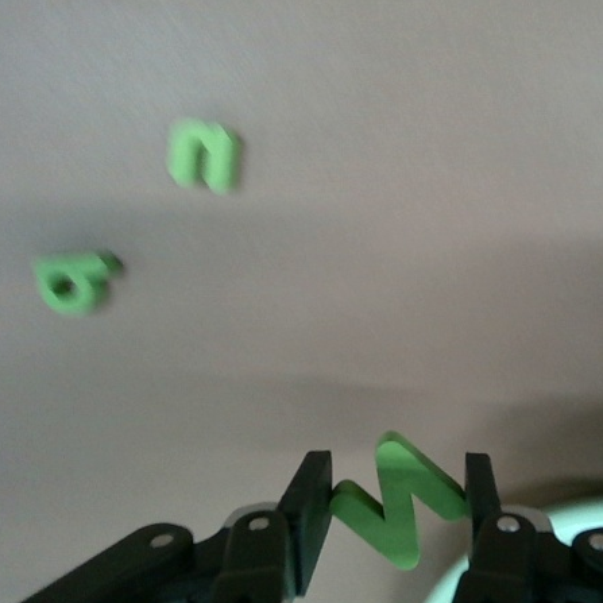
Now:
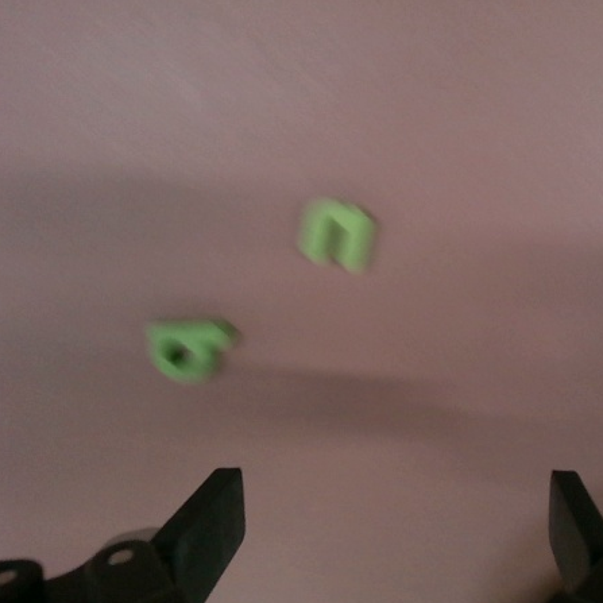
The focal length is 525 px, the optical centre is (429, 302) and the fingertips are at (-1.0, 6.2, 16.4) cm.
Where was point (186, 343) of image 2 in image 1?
[70, 275]
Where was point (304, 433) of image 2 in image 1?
[192, 362]
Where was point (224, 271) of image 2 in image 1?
[102, 200]
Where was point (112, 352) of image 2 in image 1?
[4, 290]
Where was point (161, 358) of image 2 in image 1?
[48, 291]
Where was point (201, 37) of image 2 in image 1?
out of view
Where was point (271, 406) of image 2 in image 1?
[158, 336]
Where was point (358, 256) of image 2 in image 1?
[222, 176]
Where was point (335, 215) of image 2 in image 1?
[198, 135]
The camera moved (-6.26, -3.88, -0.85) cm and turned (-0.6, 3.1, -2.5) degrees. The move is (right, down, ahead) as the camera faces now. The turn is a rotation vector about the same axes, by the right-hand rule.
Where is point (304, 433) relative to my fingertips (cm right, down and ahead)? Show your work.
Same point in image 1: (192, 362)
Lens distortion: small
Without the rotation = (192, 362) rotated by (0.6, -3.1, 2.5) degrees = (155, 347)
Disparity in x = 155 - 304 = -149 px
Pixels from centre = 155 - 429 = -274 px
Depth = (focal length * move right - pixels from centre * move ahead) / disparity = (525 * (-6.26) - (-274) * (-0.85)) / (-149) = (-3286.5 - 232.9) / (-149) = -3519.4 / (-149) = 23.6 cm
Right of the camera = (x - centre x) * depth / focal length = (304 - 429) * 23.6 / 525 = -5.6 cm
Down from the camera = (y - centre y) * depth / focal length = (433 - 302) * 23.6 / 525 = 5.9 cm
From the fingertips = (right, down, depth) - fingertips = (-5.6, 5.9, 23.6) - (-1.0, 6.2, 16.4) = (-4.6, -0.3, 7.2) cm
Between the fingers? no
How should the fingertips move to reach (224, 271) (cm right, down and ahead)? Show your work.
Same point in image 1: (102, 200)
Lens distortion: small
Without the rotation = (102, 200) rotated by (0.6, -3.1, 2.5) degrees = (66, 175)
Disparity in x = 66 - 224 = -158 px
Pixels from centre = 66 - 429 = -363 px
Depth = (focal length * move right - pixels from centre * move ahead) / disparity = (525 * (-6.26) - (-363) * (-0.85)) / (-158) = (-3286.5 - 308.55) / (-158) = -3595.05 / (-158) = 22.8 cm
Right of the camera = (x - centre x) * depth / focal length = (224 - 429) * 22.8 / 525 = -8.9 cm
Down from the camera = (y - centre y) * depth / focal length = (271 - 302) * 22.8 / 525 = -1.3 cm
From the fingertips = (right, down, depth) - fingertips = (-8.9, -1.3, 22.8) - (-1.0, 6.2, 16.4) = (-7.9, -7.5, 6.4) cm
Between the fingers? no
